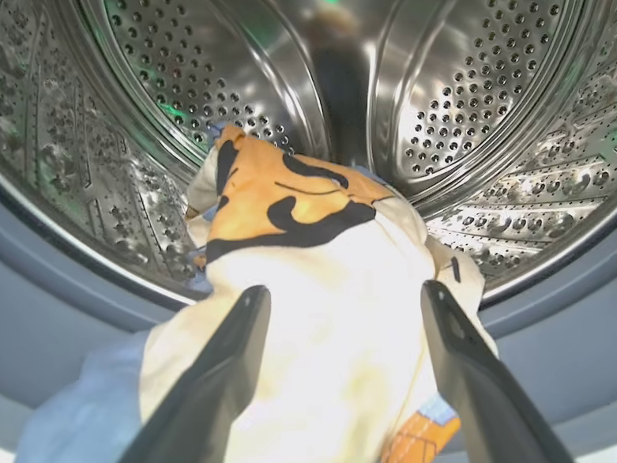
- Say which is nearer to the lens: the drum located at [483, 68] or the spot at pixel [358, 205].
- The spot at pixel [358, 205]
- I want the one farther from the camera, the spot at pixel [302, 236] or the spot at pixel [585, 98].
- The spot at pixel [585, 98]
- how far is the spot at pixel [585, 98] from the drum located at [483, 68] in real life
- 10.3 cm
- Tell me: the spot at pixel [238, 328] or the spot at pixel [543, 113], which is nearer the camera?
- The spot at pixel [238, 328]
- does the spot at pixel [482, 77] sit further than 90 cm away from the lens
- No
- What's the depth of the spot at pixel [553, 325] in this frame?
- 14.4 cm
